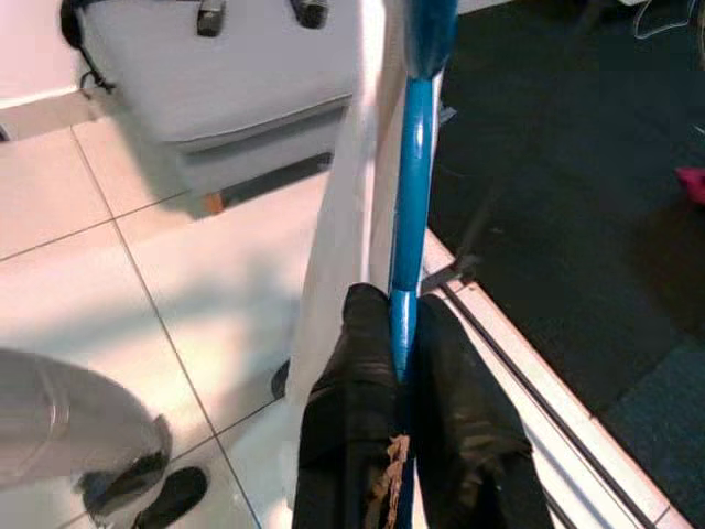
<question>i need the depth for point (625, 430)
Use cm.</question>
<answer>83.6 centimeters</answer>
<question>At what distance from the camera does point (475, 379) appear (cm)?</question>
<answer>6.9 centimeters</answer>
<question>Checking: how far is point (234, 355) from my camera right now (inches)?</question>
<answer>34.5 inches</answer>
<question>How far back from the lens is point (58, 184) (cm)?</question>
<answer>100.4 centimeters</answer>
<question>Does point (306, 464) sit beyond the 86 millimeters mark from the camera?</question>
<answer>no</answer>
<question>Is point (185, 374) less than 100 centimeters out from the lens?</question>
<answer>yes</answer>
